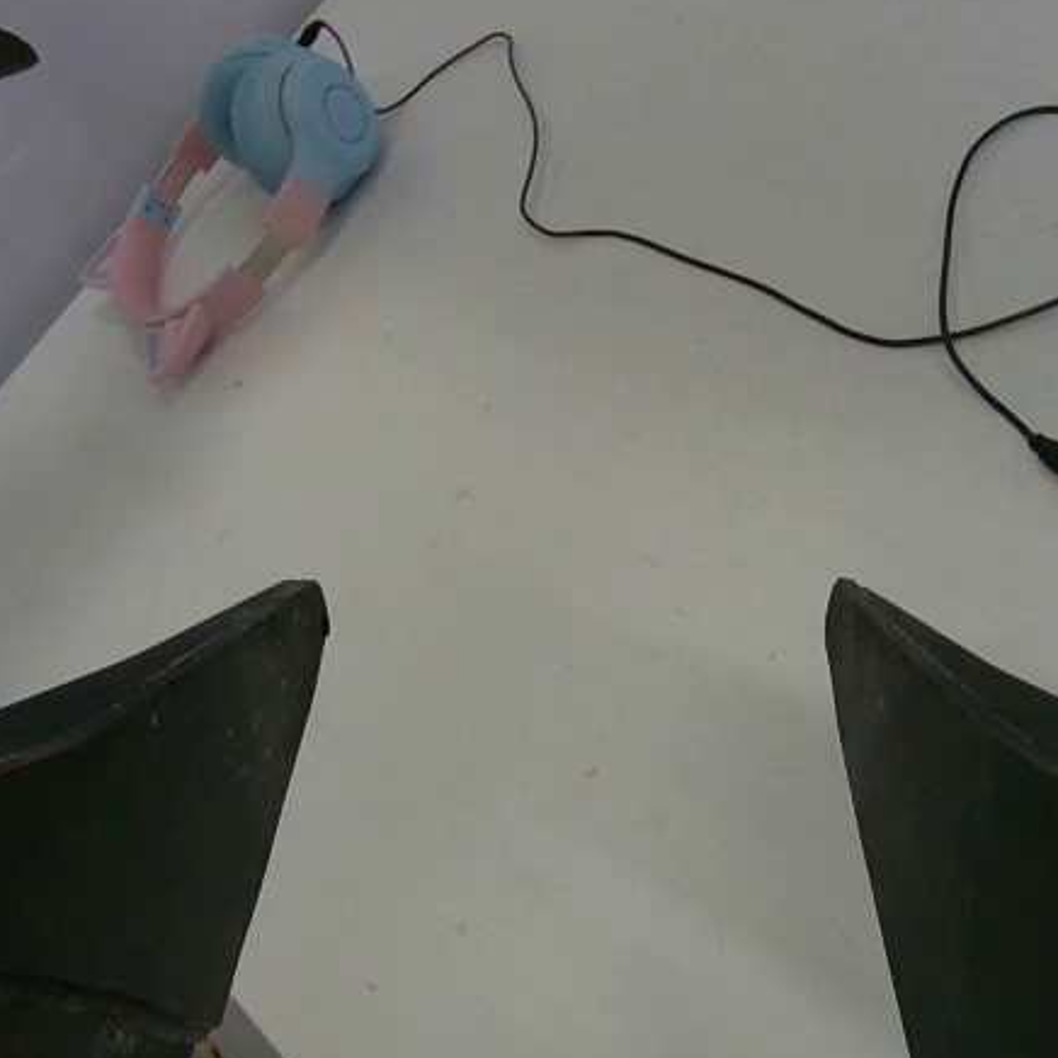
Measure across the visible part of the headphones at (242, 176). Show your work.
True size ≈ 20.5 cm
Edges: (128, 317), (335, 63)
Size in the image = sqrt((335 - 128)^2 + (317 - 63)^2) = 328 px
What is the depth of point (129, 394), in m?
0.584
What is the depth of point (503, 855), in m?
0.320
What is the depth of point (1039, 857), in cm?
7.9
